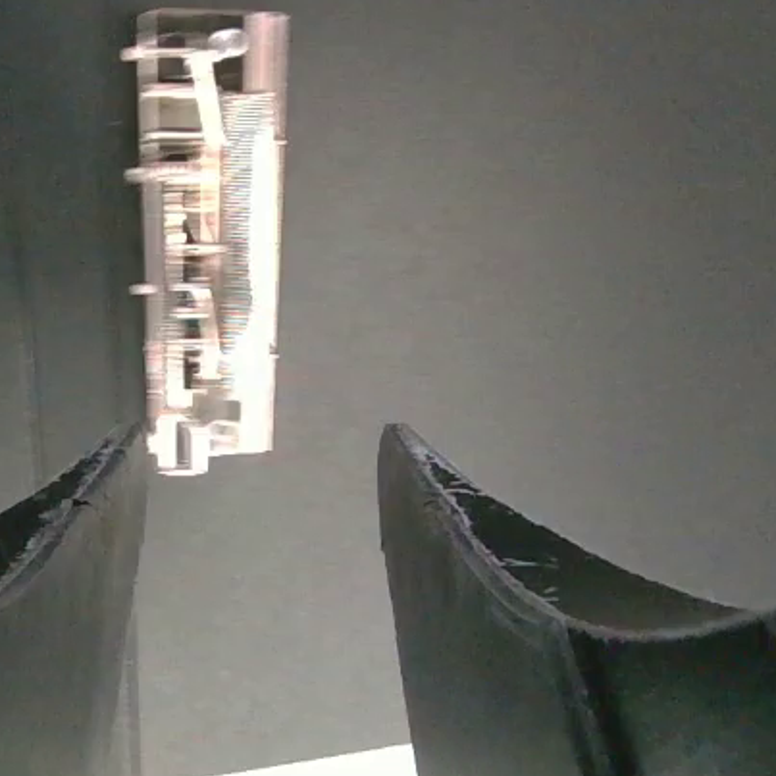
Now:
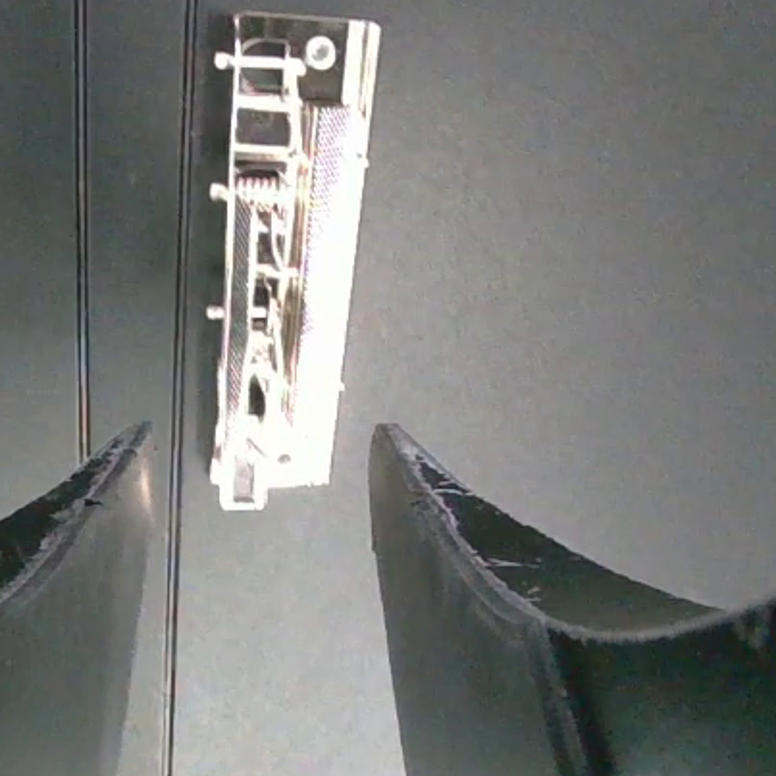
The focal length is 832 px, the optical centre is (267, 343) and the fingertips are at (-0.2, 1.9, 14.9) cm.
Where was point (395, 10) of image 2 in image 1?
out of view
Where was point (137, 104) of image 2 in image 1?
[53, 100]
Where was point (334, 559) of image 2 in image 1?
[281, 525]
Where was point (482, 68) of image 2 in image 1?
[393, 53]
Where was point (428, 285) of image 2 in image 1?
[350, 259]
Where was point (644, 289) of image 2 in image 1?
[561, 257]
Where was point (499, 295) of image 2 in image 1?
[420, 267]
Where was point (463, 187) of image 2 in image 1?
[379, 165]
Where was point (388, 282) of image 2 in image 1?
[311, 256]
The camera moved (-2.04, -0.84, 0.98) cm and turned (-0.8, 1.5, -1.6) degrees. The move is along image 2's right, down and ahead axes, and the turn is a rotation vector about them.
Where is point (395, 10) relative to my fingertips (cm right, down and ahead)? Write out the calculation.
Match in image 1: out of view, so can't triangulate
Depth ≈ 15.9 cm
Right of the camera = (x - centre x) × depth / focal length = (395 - 267) × 15.9 / 832 = 2.4 cm
Down from the camera = (y - centre y) × depth / focal length = (10 - 343) × 15.9 / 832 = -6.4 cm
Offset = (right, down, depth) - fingertips = (2.4, -6.4, 15.9) - (-0.2, 1.9, 14.9) = (2.6, -8.3, 1.0) cm
Is that point where the fingertips would close? no
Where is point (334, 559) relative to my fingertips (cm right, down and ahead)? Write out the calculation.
Match in image 1: (281, 525)
Lens distortion: small
Corrected for the turn = (281, 525) rotated by (0.8, -1.5, 1.6) degrees = (254, 513)
Parallax in x = 254 - 334 = -80 px
Pixels from centre = 254 - 267 = -13 px
Depth = (focal length × move right - pixels from centre × move ahead) / parallax = (832 × (-2.04) - (-13) × 0.98) / (-80) = (-1697.28 - (-12.74)) / (-80) = -1684.54 / (-80) = 21.1 cm
Right of the camera = (x - centre x) × depth / focal length = (334 - 267) × 21.1 / 832 = 1.7 cm
Down from the camera = (y - centre y) × depth / focal length = (559 - 343) × 21.1 / 832 = 5.5 cm
Offset = (right, down, depth) - fingertips = (1.7, 5.5, 21.1) - (-0.2, 1.9, 14.9) = (1.9, 3.6, 6.2) cm
Is that point where the fingertips would close? no
